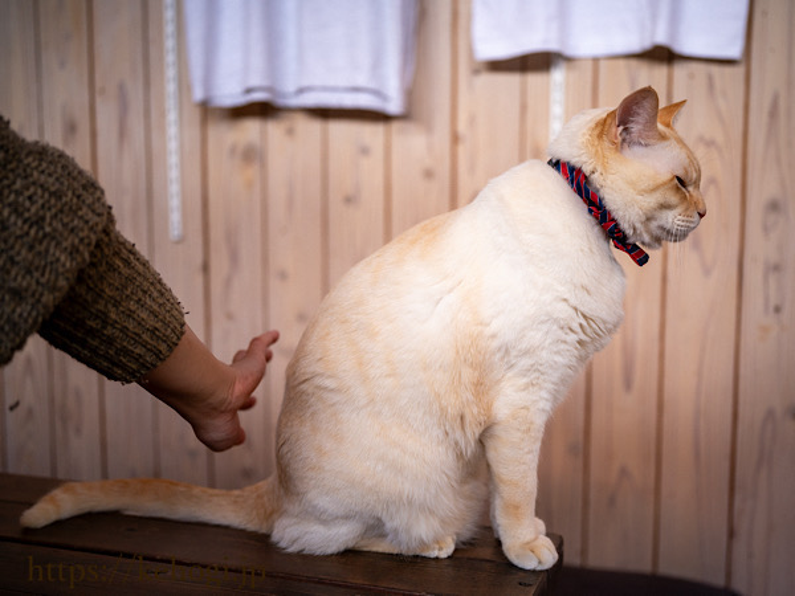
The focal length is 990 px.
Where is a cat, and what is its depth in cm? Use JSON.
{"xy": [451, 358], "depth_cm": 74.6}
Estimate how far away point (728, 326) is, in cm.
103.7
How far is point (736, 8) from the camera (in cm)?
95.9
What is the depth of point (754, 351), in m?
1.03
